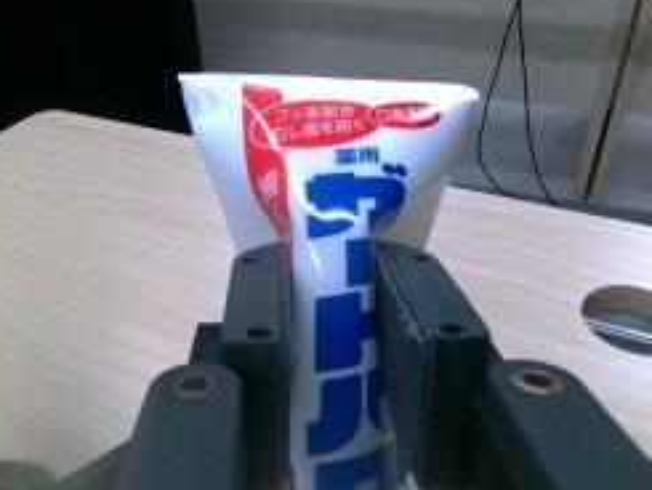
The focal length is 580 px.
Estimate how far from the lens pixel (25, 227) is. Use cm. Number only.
40.6

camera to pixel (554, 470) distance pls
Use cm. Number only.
5.8

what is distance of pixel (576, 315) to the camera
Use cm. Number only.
31.1

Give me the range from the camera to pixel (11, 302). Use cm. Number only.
34.3

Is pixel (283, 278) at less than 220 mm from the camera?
yep

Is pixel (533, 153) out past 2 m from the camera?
nope

